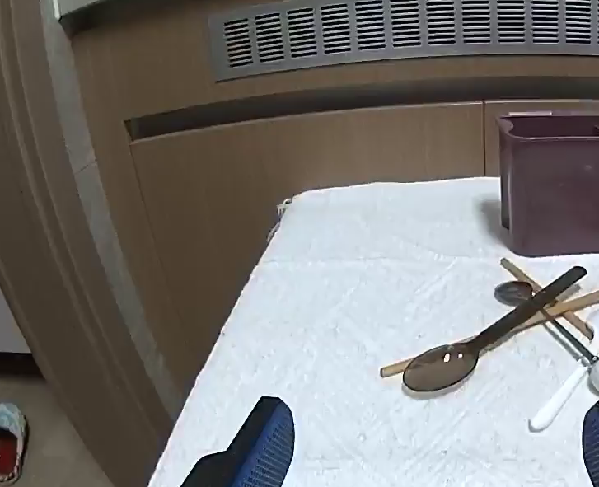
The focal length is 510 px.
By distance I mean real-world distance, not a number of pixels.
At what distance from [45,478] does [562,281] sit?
109.1 cm

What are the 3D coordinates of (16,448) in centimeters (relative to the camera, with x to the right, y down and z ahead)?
(-68.9, 44.0, 97.5)

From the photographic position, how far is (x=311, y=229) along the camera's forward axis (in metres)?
0.508

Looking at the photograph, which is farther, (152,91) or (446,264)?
(152,91)

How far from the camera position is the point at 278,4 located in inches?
20.55

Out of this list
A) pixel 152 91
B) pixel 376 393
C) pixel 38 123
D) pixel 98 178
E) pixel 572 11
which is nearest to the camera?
pixel 376 393

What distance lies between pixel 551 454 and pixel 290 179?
0.458m

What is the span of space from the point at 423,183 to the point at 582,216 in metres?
0.231

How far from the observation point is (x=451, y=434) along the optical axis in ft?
0.816

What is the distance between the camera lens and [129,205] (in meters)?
0.683

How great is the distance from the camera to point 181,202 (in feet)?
2.174

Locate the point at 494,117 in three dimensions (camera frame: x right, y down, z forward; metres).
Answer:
(0.212, -0.144, 0.525)

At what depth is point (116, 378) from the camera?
2.209ft

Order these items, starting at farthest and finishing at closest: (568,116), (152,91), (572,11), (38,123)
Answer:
(152,91), (38,123), (572,11), (568,116)

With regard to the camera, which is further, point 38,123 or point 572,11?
point 38,123

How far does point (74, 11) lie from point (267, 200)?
0.359m

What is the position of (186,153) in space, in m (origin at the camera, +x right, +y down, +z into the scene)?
(-0.147, -0.112, 0.630)

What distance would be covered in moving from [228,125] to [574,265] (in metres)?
0.420

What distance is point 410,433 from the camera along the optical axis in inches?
10.07

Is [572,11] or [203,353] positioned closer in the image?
[572,11]

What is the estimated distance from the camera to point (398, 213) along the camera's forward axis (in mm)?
511

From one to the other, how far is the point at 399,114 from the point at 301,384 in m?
0.351

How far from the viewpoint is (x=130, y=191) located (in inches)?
26.52
